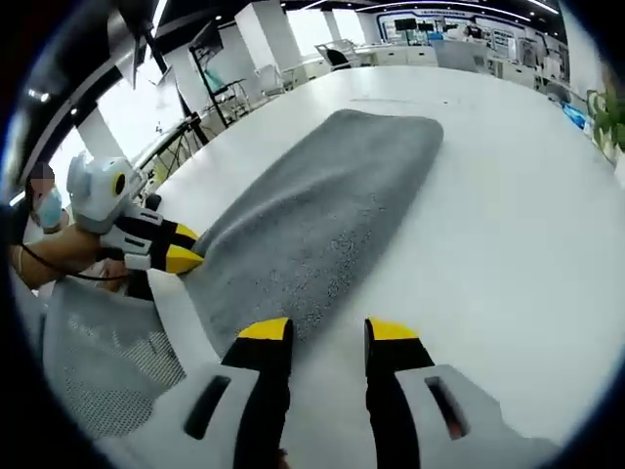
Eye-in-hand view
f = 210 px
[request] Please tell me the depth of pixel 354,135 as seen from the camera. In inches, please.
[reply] Roughly 10.0 inches from the viewpoint.
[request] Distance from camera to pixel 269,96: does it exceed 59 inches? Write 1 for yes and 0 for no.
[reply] 1
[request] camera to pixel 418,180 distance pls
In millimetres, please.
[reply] Maybe 190 millimetres.
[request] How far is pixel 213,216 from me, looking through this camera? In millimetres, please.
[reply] Looks like 274 millimetres.
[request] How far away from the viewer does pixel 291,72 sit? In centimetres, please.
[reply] I'd estimate 307.2 centimetres.
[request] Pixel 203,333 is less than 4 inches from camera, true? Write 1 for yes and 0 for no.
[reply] 0
